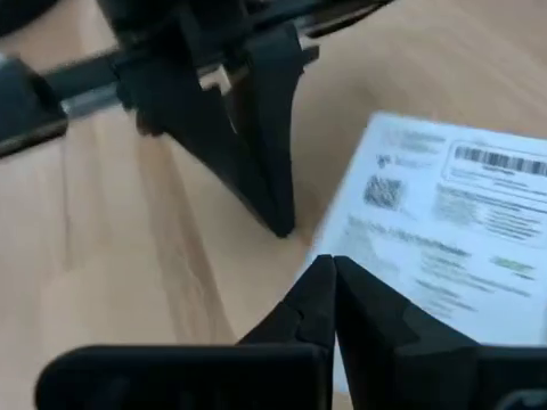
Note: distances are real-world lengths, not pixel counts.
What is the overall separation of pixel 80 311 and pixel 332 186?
14.1cm

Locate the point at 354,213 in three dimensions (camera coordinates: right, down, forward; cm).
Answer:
(3.7, 0.4, 16.3)

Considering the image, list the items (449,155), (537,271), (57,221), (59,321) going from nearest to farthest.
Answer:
(537,271) → (449,155) → (59,321) → (57,221)

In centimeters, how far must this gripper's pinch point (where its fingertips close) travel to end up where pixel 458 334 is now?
5.1

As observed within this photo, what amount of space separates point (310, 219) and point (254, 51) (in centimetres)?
7.8

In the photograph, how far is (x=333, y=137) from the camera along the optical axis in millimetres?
193

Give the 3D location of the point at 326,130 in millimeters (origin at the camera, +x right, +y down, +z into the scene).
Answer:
(29, -40, 197)

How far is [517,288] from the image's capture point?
0.128 m

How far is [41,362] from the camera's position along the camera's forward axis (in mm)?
182

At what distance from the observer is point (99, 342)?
17.8 centimetres

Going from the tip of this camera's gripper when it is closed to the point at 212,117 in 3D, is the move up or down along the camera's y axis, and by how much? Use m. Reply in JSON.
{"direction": "up", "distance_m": 0.052}

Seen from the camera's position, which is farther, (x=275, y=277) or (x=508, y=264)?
(x=275, y=277)

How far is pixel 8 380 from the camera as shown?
0.600 ft

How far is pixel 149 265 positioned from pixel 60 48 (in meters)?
0.253

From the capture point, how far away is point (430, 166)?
163 millimetres

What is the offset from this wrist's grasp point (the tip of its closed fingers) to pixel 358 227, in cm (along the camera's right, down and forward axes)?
(2.0, -0.9, 5.0)

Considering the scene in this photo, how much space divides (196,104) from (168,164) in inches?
3.61

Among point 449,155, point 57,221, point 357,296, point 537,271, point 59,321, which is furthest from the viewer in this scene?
point 57,221

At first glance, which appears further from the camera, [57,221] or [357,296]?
[57,221]

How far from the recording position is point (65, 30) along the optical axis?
1.139 feet

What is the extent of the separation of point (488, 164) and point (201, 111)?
123mm

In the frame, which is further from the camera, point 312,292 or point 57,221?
point 57,221

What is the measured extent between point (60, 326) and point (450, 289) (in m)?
0.184

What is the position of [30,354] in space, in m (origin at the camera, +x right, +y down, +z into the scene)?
(-0.119, 0.074, 0.187)

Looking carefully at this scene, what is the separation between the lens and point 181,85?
134 millimetres

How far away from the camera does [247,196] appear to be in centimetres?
16.0

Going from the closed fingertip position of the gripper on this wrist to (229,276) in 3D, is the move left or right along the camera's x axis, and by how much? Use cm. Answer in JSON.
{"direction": "left", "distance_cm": 3.7}
